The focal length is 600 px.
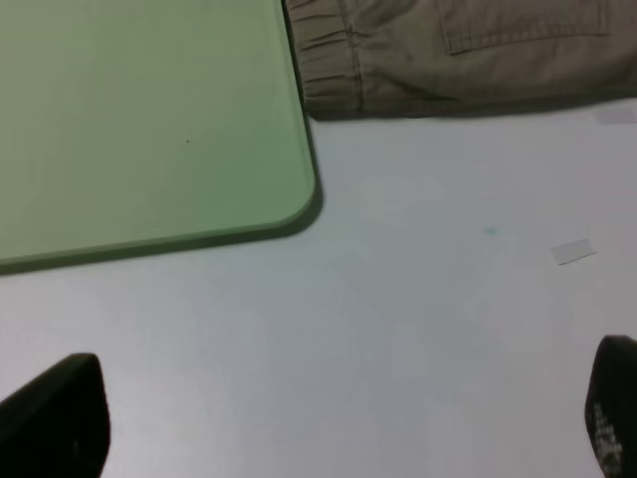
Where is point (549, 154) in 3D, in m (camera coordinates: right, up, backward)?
(0.161, 0.062, -0.433)

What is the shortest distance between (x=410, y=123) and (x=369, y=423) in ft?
0.724

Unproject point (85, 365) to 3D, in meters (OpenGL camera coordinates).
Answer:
(-0.045, -0.023, -0.115)

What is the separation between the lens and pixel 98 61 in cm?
46.8

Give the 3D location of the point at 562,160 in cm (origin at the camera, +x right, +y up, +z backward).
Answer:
(16.9, 5.8, -43.0)

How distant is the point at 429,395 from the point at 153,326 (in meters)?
0.168

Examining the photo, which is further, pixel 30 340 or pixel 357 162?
pixel 357 162

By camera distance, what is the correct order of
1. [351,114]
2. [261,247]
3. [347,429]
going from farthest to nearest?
[351,114] → [261,247] → [347,429]

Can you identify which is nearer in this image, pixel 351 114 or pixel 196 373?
pixel 196 373

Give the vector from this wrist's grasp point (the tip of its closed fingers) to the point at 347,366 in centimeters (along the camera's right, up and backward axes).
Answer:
(1.1, -4.3, -23.0)

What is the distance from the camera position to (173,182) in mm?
412

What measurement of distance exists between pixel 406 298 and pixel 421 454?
0.093 meters

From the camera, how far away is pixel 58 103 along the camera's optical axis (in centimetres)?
44.7

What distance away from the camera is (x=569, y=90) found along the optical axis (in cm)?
45.2

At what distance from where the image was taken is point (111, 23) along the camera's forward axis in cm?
48.9

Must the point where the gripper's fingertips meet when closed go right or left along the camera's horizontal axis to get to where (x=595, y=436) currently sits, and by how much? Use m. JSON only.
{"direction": "right", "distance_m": 0.051}

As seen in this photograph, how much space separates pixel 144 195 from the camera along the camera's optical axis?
40.6cm

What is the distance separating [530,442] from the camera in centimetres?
33.4

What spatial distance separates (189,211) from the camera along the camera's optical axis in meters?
0.400

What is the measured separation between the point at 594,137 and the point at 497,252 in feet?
0.415

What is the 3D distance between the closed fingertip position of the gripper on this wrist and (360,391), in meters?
0.230

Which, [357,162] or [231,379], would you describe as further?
[357,162]

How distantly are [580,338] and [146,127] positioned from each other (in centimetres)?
32.2

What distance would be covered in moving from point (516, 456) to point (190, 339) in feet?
0.640

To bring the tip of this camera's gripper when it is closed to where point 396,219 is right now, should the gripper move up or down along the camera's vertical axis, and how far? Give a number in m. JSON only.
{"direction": "up", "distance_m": 0.046}

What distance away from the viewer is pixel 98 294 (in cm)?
37.5

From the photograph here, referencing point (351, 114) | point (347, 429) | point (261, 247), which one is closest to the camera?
point (347, 429)
